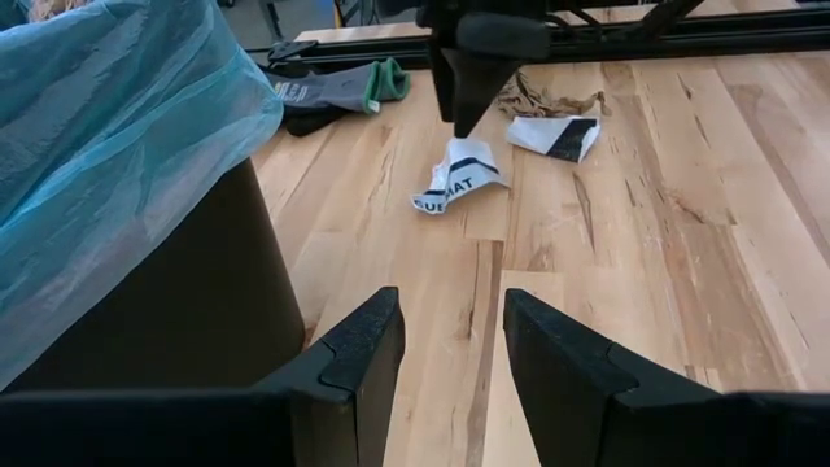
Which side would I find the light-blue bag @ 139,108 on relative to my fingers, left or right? Left
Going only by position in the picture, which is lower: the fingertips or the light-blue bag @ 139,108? The fingertips
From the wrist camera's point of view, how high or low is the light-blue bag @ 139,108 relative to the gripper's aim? Up 4.8 cm
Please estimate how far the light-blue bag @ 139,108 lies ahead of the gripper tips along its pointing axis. 5.4 cm
